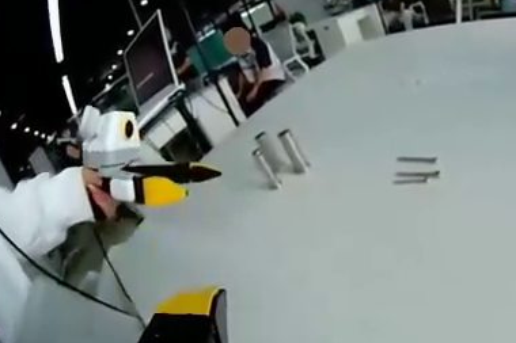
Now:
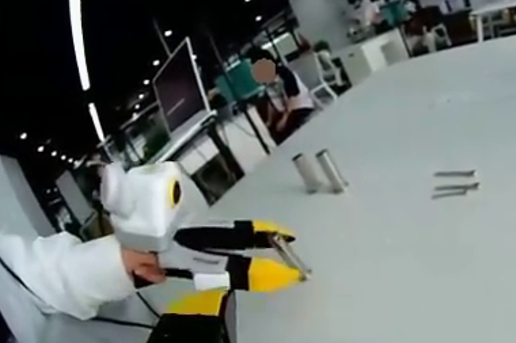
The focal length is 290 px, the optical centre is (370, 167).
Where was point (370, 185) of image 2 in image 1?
[331, 167]
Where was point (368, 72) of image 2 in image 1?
[342, 46]
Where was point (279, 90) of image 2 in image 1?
[250, 61]
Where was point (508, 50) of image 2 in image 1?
[485, 35]
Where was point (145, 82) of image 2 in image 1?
[119, 52]
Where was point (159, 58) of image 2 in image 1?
[133, 29]
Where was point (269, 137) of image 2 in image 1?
[238, 108]
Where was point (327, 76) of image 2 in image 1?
[301, 48]
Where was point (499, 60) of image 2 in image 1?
[475, 45]
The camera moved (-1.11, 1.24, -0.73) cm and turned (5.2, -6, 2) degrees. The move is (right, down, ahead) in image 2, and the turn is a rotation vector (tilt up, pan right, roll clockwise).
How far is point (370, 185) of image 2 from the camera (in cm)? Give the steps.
Same point in image 1: (331, 167)
Lens distortion: small
With the camera's turn undone = (331, 167) rotated by (-5.2, 6, -2) degrees = (362, 194)
Disparity in y = 194 - 185 = 9 px, too small to triangulate
Depth ≈ 40.2 cm
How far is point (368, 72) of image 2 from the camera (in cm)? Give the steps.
Same point in image 1: (342, 46)
Lens distortion: too large to triangulate
Depth ≈ 352.2 cm
